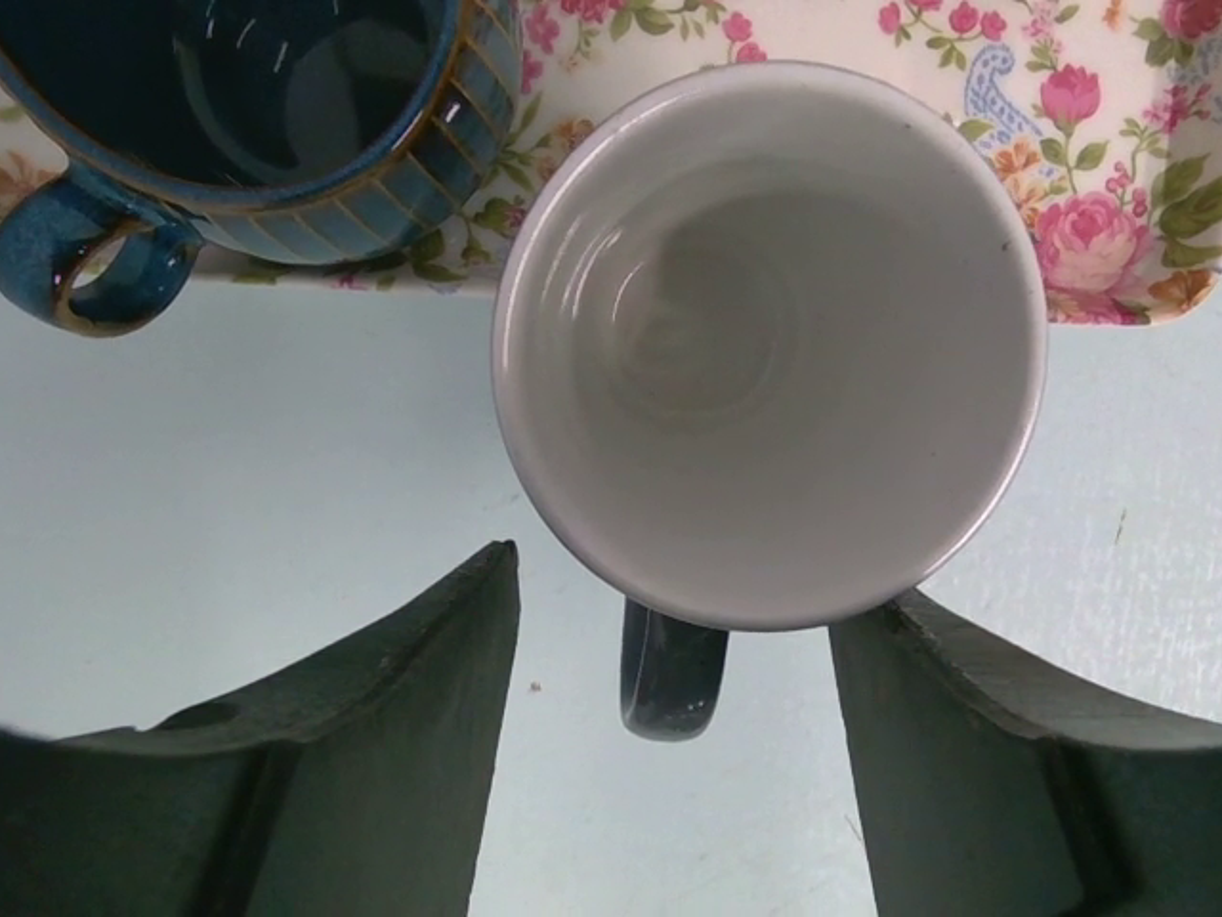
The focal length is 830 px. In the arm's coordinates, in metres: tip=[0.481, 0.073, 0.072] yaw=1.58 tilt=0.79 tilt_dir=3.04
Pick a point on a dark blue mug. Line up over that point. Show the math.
Dark blue mug: at (279, 128)
Where the gripper would land: (651, 517)
Offset right in the picture ≈ -0.082 m
Offset up in the picture ≈ 0.091 m
Picture right, in the arm's axes = (cos(yaw), sin(yaw)) = (cos(1.58), sin(1.58)) = (-0.009, 1.000)
Picture up, in the arm's axes = (-sin(yaw), cos(yaw)) = (-1.000, -0.009)
Move = offset right * picture right + offset up * picture up = -0.082 * (-0.009, 1.000) + 0.091 * (-1.000, -0.009) = (-0.090, -0.083) m
New position = tip + move = (0.481, 0.073) + (-0.090, -0.083) = (0.391, -0.010) m
Distance to move = sqrt((-0.090)^2 + (-0.083)^2) = 0.122 m
Lined up before moving (within 0.02 m)? 0.122 >= 0.02, so no
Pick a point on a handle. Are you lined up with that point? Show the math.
Handle: at (83, 214)
Where the gripper would land: (651, 517)
Offset right in the picture ≈ -0.094 m
Offset up in the picture ≈ 0.061 m
Picture right, in the arm's axes = (cos(yaw), sin(yaw)) = (cos(1.58), sin(1.58)) = (-0.009, 1.000)
Picture up, in the arm's axes = (-sin(yaw), cos(yaw)) = (-1.000, -0.009)
Move = offset right * picture right + offset up * picture up = -0.094 * (-0.009, 1.000) + 0.061 * (-1.000, -0.009) = (-0.060, -0.095) m
New position = tip + move = (0.481, 0.073) + (-0.060, -0.095) = (0.421, -0.022) m
Distance to move = sqrt((-0.060)^2 + (-0.095)^2) = 0.112 m
Lined up (within 0.02 m)? 0.112 >= 0.02, so no
